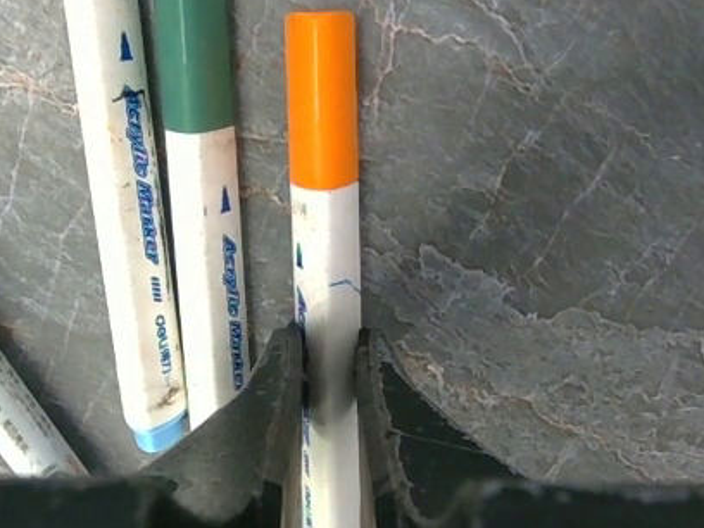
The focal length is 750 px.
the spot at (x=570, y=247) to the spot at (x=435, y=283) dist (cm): 3
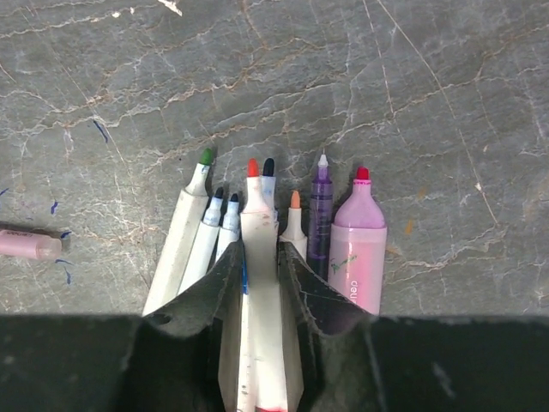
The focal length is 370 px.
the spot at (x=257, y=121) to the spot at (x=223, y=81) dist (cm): 2
